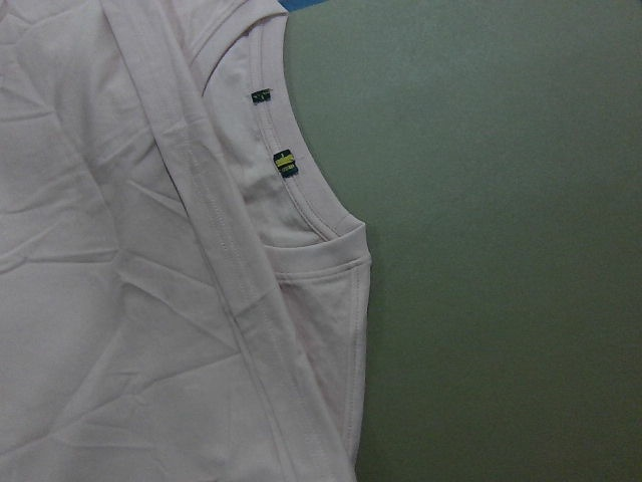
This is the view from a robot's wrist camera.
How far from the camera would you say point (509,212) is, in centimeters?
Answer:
approx. 27.8 cm
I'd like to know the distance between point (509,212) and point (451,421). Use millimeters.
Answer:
approx. 127 mm
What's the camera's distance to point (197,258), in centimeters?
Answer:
approx. 30.1 cm
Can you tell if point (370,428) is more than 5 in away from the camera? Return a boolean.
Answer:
true
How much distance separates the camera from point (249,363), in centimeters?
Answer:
approx. 29.0 cm
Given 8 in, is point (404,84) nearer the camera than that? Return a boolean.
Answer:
false
